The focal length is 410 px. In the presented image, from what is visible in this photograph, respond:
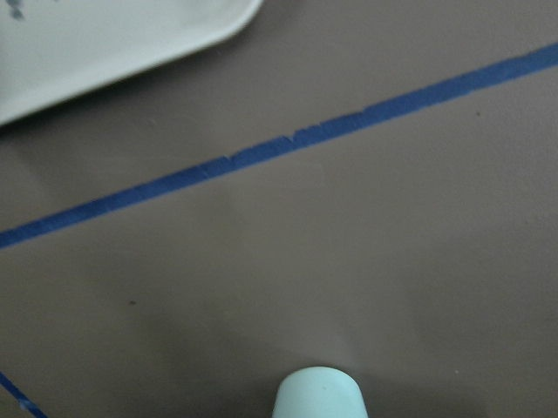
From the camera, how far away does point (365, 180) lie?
8.11 inches

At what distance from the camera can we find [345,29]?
0.172 meters

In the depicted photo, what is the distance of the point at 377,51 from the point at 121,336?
23.4 cm

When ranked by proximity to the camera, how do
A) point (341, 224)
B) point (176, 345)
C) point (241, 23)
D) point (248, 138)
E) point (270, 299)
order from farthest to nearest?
point (176, 345), point (270, 299), point (341, 224), point (248, 138), point (241, 23)

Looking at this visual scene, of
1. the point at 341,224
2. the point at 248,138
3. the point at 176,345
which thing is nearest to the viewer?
the point at 248,138

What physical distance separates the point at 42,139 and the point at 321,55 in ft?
0.474

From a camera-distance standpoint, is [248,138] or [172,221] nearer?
[248,138]

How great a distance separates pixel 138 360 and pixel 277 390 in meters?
0.101

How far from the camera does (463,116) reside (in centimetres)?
18.7

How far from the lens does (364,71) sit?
180 millimetres

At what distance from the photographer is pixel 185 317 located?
0.854 ft

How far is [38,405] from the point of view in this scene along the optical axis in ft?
1.039

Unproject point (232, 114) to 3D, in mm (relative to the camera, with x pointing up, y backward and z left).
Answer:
(46, -193, 22)

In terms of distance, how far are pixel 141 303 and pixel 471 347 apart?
212 millimetres

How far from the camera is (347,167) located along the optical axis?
203 millimetres

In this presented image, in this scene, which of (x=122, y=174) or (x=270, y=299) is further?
(x=270, y=299)

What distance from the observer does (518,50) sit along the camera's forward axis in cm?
17.2

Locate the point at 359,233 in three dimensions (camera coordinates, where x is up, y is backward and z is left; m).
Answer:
(-0.012, -0.222, -0.044)

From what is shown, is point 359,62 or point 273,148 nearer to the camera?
point 359,62

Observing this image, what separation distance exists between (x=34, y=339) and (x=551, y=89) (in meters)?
0.338

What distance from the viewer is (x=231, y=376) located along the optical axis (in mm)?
287

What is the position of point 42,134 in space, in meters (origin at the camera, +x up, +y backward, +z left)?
(0.039, -0.203, 0.119)

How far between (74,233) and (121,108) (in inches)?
3.31
